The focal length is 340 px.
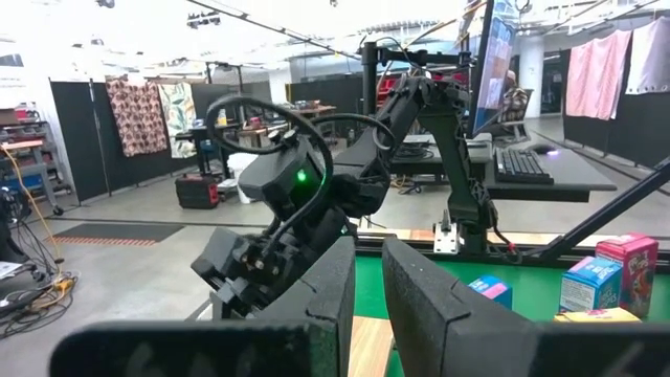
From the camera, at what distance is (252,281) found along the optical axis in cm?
30.1

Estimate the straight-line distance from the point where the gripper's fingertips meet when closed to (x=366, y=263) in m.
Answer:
0.663

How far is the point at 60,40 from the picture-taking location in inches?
171.06

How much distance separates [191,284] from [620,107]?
199.27 inches

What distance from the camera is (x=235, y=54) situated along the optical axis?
5221mm

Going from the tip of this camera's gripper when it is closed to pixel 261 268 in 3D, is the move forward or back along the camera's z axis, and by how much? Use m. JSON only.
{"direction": "forward", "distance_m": 0.179}

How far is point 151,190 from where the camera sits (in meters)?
5.090

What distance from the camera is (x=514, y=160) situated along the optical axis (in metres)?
1.192

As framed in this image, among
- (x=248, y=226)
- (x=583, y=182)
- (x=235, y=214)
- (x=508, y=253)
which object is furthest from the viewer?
(x=235, y=214)

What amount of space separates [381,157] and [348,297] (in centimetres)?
34.1

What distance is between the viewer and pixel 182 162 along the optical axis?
18.529 ft

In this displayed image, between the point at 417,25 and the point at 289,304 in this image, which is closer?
the point at 289,304

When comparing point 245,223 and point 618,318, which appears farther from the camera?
point 245,223

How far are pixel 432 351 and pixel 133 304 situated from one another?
2662 mm

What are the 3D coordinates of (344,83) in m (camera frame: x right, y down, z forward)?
(0.107, -1.668, 5.221)

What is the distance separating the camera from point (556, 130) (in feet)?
17.426

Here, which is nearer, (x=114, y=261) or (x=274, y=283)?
(x=274, y=283)

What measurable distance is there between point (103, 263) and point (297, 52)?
3.867 m

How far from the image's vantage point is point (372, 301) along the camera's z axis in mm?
614

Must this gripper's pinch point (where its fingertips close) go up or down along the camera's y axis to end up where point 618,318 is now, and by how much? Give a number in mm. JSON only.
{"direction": "down", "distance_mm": 108}

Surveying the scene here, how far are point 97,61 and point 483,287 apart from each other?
5.957m

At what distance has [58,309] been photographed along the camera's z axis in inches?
88.20

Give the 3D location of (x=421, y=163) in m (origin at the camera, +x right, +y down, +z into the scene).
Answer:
(0.278, -0.092, 1.130)

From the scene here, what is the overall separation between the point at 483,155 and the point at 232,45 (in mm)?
5019

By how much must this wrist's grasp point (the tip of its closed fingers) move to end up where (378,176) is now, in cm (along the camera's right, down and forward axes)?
(3.6, -3.6, 27.7)

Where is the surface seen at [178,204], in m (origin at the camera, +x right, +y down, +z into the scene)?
(-2.036, 0.168, 4.311)

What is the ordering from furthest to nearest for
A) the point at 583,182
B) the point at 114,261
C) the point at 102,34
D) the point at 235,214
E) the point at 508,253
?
the point at 102,34 > the point at 235,214 > the point at 114,261 > the point at 583,182 > the point at 508,253
